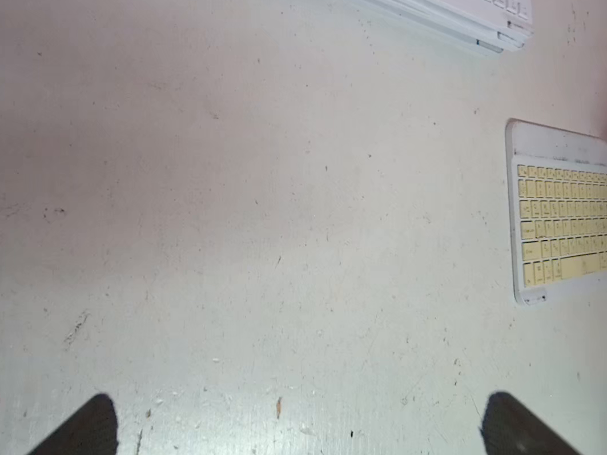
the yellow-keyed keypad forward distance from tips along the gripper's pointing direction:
26.6 centimeters
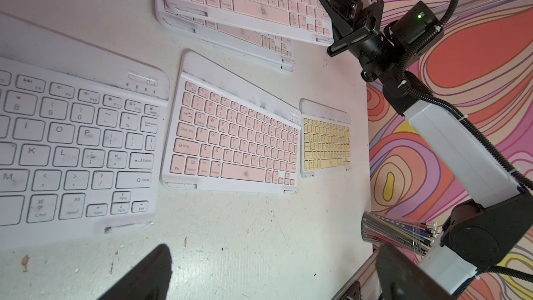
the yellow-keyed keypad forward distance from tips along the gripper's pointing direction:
38.1 centimeters
